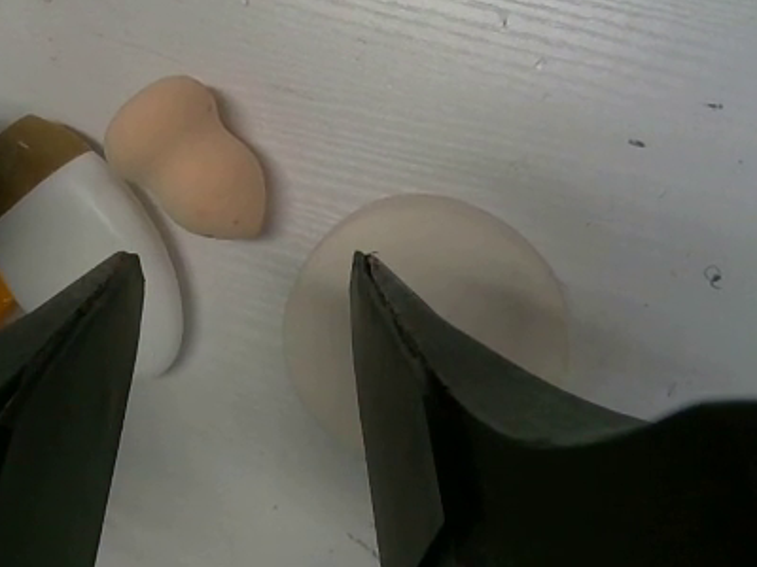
(1) wondering how long the tan egg-shaped sponge at (169, 144) is
I need it in centimeters.
Solution: 5.5 centimeters
(2) Not the length, the width: how wide is the tan egg-shaped sponge at (169, 144) in centimeters?
Solution: 3.1 centimeters
(3) how far away is the tan egg-shaped sponge at (169, 144) from the camera in this shot
I need it in centimeters.
Solution: 22.3 centimeters
